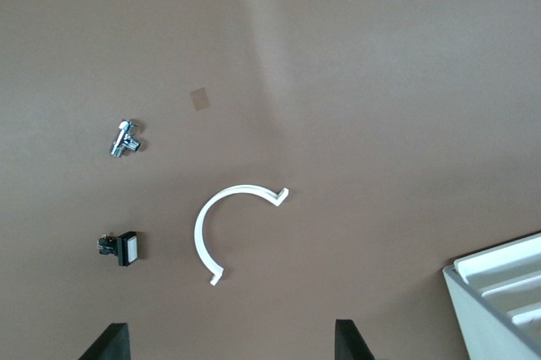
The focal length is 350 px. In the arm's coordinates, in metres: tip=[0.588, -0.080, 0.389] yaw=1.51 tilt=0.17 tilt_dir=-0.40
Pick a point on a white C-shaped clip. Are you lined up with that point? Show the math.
White C-shaped clip: at (262, 192)
Going straight down, the gripper lands at: (263, 174)
Error right in the picture ~ 0.000 m
Error up in the picture ~ -0.026 m
Picture right, in the arm's axes = (cos(yaw), sin(yaw)) = (cos(1.51), sin(1.51)) = (0.061, 0.998)
Picture up, in the arm's axes = (-sin(yaw), cos(yaw)) = (-0.998, 0.061)
Move = error right * picture right + error up * picture up = 0.000 * (0.061, 0.998) + (-0.026) * (-0.998, 0.061) = (0.026, -0.002) m
Goal = tip + move = (0.588, -0.080) + (0.026, -0.002) = (0.614, -0.082) m
Distance to move = sqrt(0.026**2 + (-0.002)**2) = 0.026 m
Lined up (within 0.02 m)? 0.026 >= 0.02, so no
